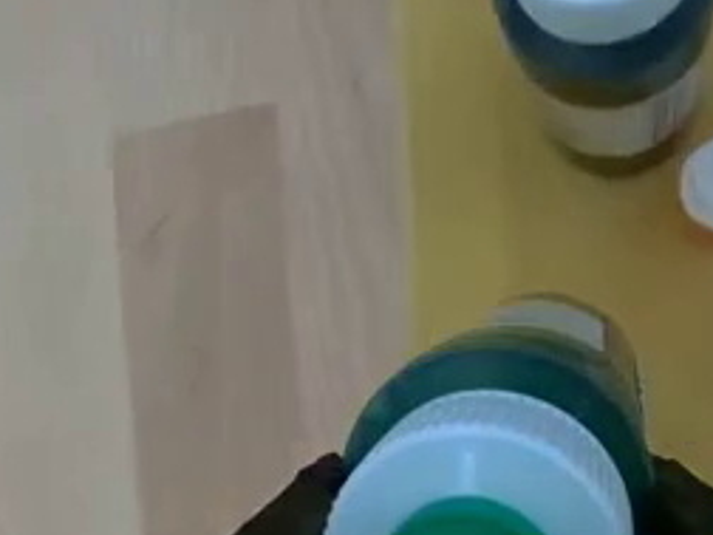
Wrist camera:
Query: distance from camera to pixel <581, 295>? Give it in metres.
Result: about 0.211 m
Query: which is nearer, pixel <683, 94> or pixel <507, 386>
Result: pixel <507, 386>
Query: camera to pixel <125, 134> distance pls
Give it in metres.
Result: about 0.253 m
Query: What's the z-distance of pixel <635, 227> from the camera? Give it in metres.
Result: about 0.208 m
Query: Next: pixel <592, 471> or pixel <222, 191>, which is closer to the camera?
Result: pixel <592, 471>
